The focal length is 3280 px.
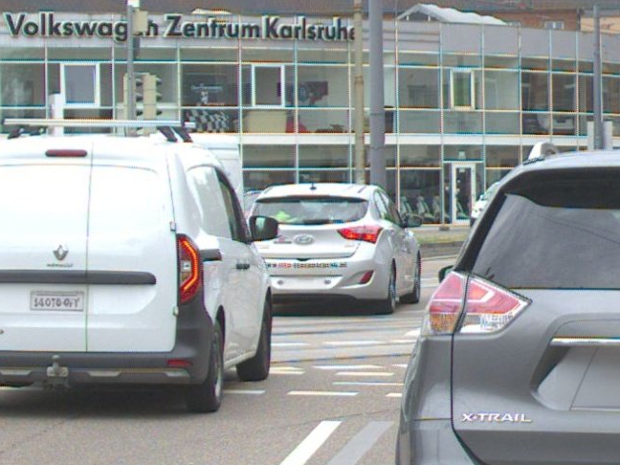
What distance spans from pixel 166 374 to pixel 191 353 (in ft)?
0.74

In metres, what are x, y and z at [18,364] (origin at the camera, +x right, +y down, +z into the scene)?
(-1.78, 0.80, 20.24)

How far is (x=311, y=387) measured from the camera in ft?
76.5

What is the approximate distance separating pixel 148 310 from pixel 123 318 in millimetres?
158

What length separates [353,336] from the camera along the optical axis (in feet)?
98.3

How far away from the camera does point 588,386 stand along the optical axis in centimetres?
986

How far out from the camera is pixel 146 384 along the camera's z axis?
795 inches

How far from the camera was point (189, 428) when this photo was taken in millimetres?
20089

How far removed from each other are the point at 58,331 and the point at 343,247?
1460cm

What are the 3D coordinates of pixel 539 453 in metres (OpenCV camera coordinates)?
(0.69, 0.66, 9.84)

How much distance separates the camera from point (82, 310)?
66.1ft

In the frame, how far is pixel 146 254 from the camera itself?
2020 cm

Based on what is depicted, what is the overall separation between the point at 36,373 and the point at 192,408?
99cm

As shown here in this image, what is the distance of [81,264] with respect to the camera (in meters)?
20.2

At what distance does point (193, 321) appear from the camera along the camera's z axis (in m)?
20.2

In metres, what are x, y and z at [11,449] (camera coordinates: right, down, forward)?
(-1.71, 1.24, 18.95)
